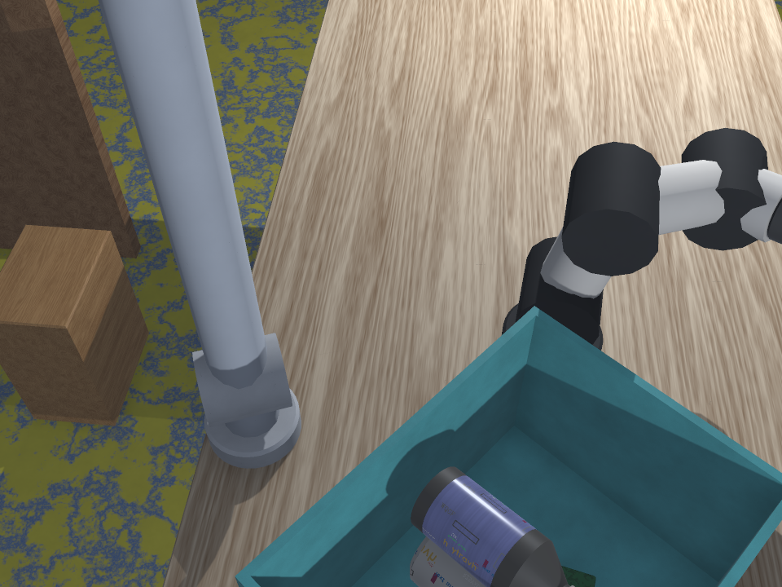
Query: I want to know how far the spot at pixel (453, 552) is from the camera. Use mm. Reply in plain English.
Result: The camera is 752 millimeters from the spot at pixel (453, 552).
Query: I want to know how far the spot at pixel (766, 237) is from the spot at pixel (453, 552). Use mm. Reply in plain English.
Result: roughly 523 millimeters
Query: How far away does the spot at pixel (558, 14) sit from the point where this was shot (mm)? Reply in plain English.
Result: It's roughly 1630 millimeters from the lens.
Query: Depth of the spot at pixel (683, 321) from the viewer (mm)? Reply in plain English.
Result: 1138 millimeters.
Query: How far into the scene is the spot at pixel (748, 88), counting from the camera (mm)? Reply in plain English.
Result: It's 1472 millimeters away.
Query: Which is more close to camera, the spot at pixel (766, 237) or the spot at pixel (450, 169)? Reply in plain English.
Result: Going with the spot at pixel (766, 237).
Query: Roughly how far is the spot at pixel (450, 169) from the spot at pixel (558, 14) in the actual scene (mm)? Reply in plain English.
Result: About 505 millimeters.
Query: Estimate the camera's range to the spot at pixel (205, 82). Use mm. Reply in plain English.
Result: The camera is 650 millimeters from the spot at pixel (205, 82).
